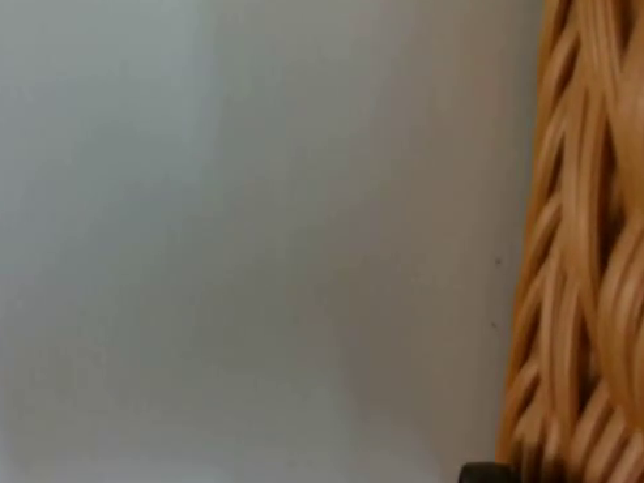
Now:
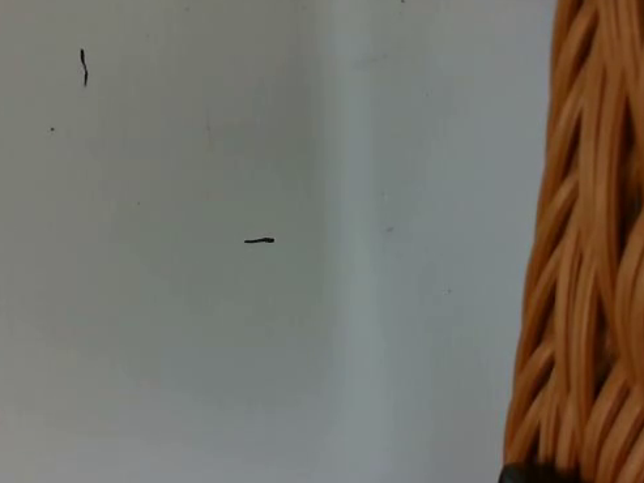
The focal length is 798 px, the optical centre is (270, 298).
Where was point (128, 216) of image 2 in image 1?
out of view
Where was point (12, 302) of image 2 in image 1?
out of view
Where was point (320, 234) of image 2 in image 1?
out of view
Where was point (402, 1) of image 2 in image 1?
out of view
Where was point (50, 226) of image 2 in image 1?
out of view
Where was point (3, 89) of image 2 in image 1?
out of view
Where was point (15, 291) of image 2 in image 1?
out of view
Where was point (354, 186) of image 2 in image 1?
out of view
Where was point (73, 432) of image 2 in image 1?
out of view
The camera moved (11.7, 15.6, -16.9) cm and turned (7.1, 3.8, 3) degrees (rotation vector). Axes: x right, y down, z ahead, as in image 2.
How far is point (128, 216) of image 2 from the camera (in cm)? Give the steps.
Match in image 1: out of view, so can't triangulate
Estimated depth ≈ 33.7 cm
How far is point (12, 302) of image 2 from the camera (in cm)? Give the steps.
Match in image 1: out of view, so can't triangulate
Estimated depth ≈ 32.3 cm
